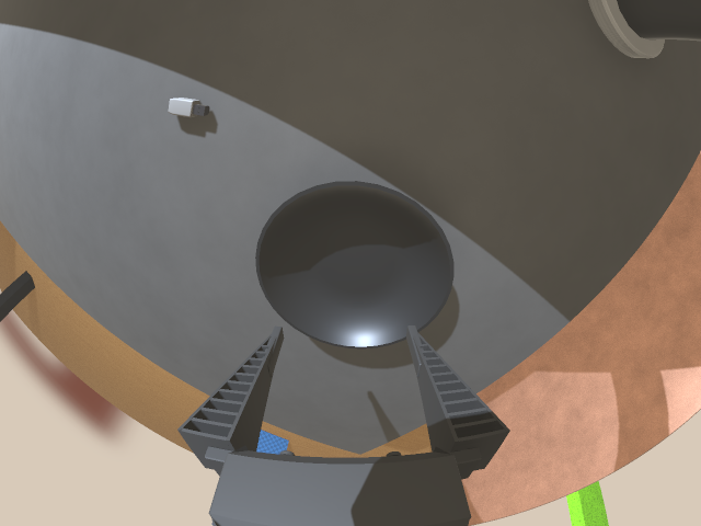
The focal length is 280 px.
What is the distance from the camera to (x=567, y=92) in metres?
0.14

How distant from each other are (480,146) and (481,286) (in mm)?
128

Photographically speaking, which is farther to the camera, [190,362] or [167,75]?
[190,362]

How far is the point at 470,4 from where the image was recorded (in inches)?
4.86

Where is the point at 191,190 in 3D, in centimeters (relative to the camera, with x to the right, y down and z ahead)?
(-14.4, -6.6, 22.2)

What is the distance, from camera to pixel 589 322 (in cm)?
42.2

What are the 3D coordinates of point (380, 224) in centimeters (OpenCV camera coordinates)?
(2.4, -3.0, 21.8)

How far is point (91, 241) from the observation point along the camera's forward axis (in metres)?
0.27

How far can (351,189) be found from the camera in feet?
0.60

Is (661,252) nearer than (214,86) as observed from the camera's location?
No

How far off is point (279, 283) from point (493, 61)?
24.5 cm

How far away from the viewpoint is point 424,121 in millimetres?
176

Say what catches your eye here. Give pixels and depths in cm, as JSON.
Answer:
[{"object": "plug", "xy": [187, 107], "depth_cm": 17.2}, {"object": "bowl", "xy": [354, 264], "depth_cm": 24.1}]

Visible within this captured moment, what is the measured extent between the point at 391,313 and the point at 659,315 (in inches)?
19.94

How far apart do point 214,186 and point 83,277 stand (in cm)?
34.5

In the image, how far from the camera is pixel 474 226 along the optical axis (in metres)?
0.21

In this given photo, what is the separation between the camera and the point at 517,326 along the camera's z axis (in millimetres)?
265

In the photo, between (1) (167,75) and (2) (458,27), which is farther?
(1) (167,75)
